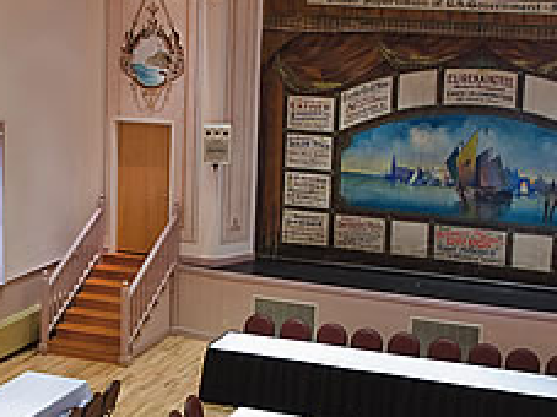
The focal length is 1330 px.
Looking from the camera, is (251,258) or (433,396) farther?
(251,258)

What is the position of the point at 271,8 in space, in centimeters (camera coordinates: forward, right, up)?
(1795, -11, 265)

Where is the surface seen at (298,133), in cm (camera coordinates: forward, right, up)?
(1827, 26, 101)

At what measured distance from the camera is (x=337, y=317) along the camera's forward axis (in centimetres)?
1687

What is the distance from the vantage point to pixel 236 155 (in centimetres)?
1797

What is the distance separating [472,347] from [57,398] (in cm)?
574

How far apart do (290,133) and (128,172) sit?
2270 millimetres

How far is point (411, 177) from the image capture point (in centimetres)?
1788

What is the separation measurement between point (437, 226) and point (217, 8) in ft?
13.4

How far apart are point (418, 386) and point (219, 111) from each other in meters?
5.24

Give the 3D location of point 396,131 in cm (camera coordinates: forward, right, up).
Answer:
(1787, 154, 101)

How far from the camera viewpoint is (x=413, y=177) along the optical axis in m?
17.9

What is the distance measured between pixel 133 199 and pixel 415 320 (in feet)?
14.1

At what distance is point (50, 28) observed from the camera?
54.8 feet

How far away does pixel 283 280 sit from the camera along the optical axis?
17.1m

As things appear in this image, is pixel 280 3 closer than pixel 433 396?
No

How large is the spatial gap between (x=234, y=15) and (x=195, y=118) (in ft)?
4.71

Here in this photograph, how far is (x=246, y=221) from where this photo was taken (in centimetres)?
1826

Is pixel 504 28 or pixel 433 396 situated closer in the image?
pixel 433 396

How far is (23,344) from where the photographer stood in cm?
1661

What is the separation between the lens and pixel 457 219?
17.7 metres
